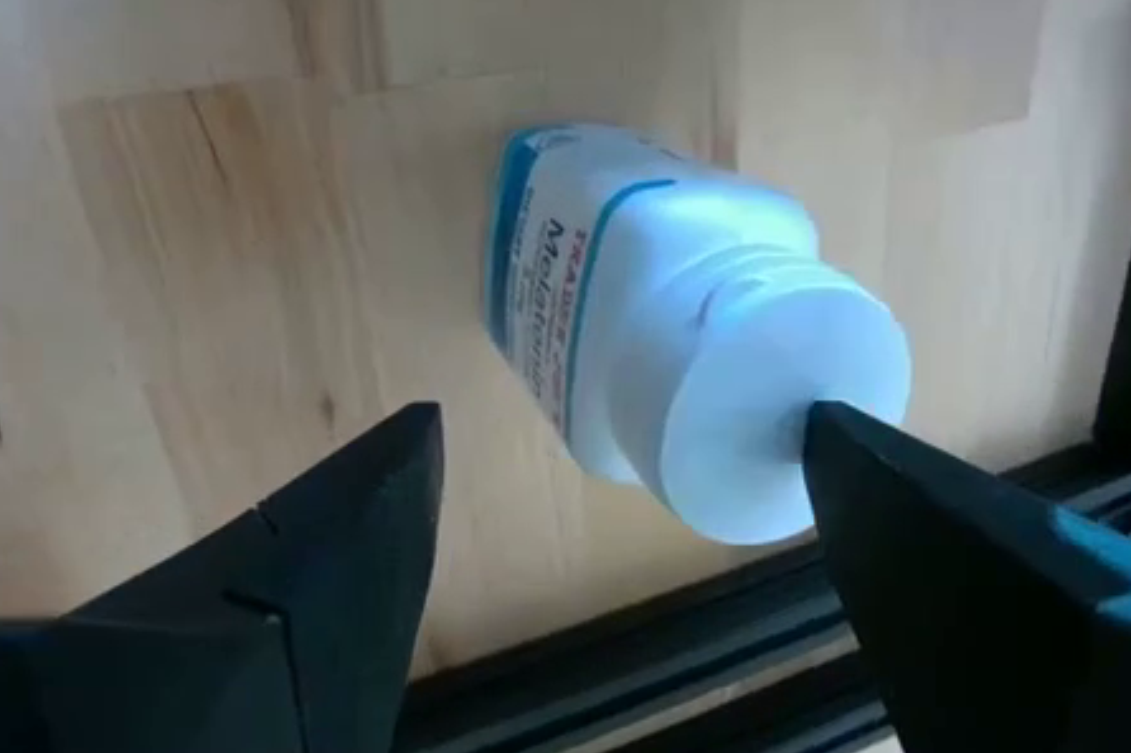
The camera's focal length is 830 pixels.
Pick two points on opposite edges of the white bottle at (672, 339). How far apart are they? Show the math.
True size: about 5.1 cm
Edge pixels: (597, 474), (759, 184)
Size in pixels = sqrt((759 - 597)^2 + (474 - 184)^2) = 332 px
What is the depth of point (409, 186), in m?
0.166
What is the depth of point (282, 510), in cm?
7.5
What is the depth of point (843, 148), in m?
0.201
